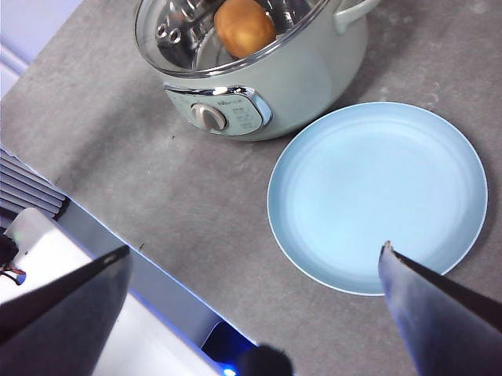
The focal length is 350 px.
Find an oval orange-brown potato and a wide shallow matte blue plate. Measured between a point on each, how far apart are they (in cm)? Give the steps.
Oval orange-brown potato: pixel (245, 29), depth: about 38.7 cm
Wide shallow matte blue plate: pixel (375, 172), depth: about 36.6 cm
Offset in the image plane: about 20.7 cm
Depth offset = 38.7 - 36.6 = 2.1 cm
Distance = sqrt(offset in the image plane^2 + depth offset^2) = sqrt(20.7^2 + 2.1^2) = 20.8 cm
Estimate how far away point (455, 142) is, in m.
0.34
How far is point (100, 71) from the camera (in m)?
0.64
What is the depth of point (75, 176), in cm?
54.2
